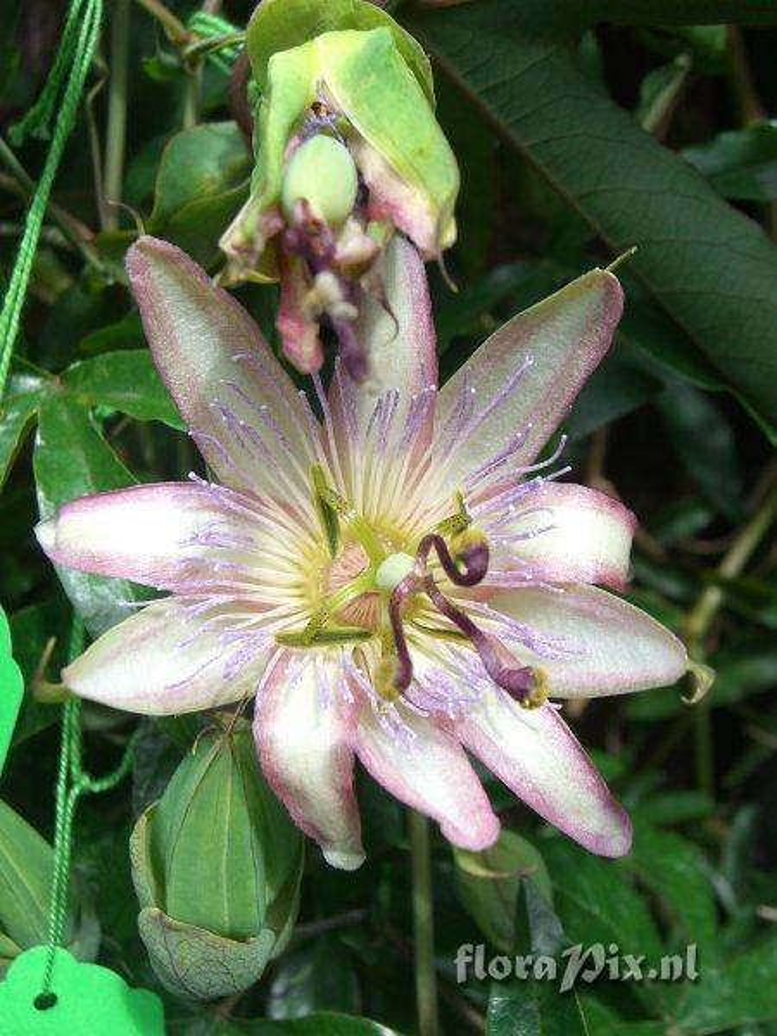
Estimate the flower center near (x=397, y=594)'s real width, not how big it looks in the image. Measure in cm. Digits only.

2.6

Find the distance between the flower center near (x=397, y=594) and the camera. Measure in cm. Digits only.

25.6

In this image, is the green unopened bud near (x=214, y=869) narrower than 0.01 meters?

No.

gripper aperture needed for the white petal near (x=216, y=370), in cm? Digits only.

1.3

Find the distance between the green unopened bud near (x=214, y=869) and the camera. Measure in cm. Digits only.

24.5

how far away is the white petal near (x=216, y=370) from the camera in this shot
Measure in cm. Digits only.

25.0

